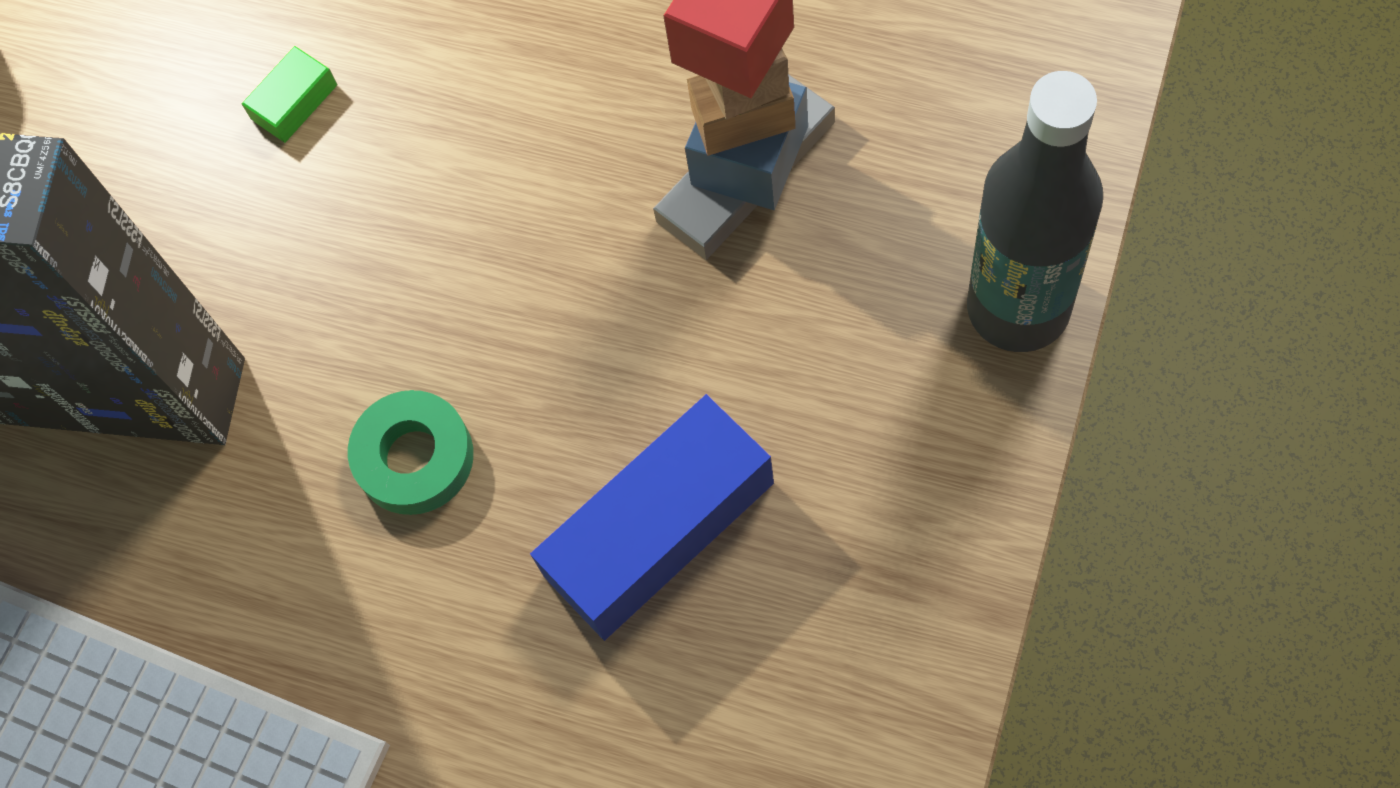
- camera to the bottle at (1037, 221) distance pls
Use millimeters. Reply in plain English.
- 889 mm.
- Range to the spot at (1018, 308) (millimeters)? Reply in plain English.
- About 974 mm.
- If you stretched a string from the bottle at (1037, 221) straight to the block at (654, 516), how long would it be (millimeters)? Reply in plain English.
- Estimated: 253 mm.
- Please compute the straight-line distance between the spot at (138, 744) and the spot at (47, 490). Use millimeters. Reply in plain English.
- It's about 170 mm.
